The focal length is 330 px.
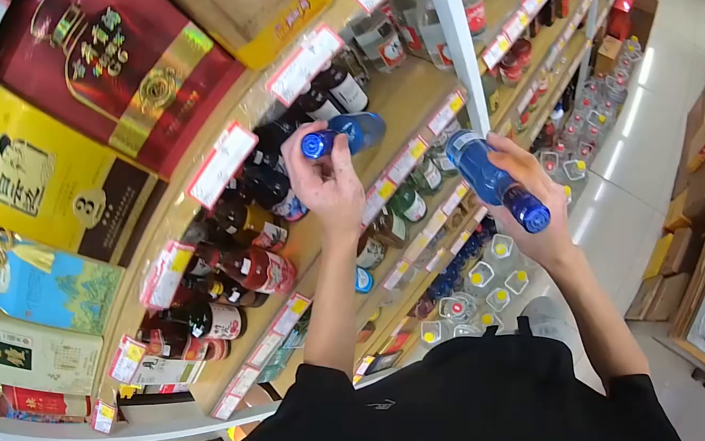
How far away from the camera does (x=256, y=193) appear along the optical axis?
56.2 centimetres

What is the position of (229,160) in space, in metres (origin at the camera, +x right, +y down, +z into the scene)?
(-0.129, -0.061, 0.322)

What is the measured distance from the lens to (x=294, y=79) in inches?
12.55

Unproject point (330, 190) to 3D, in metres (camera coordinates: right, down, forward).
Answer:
(-0.027, -0.035, 0.394)

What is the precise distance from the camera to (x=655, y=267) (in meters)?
1.053

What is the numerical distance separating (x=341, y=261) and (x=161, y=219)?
23.8 cm

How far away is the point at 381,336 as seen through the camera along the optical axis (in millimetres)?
1102

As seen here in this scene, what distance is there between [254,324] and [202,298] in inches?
4.47

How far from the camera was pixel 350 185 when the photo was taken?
0.394 metres

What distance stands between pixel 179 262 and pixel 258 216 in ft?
0.723

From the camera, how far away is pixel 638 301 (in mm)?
1106

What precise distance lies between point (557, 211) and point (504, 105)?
0.610 m

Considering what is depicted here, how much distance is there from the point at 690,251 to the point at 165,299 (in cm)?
163.4

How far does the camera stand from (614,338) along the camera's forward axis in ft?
1.027

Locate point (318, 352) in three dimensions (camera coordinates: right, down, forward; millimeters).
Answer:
(-55, 194, 461)

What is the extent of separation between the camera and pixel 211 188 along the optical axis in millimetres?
325

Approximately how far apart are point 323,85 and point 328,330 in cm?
40.7

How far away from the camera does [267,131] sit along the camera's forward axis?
54.6 cm
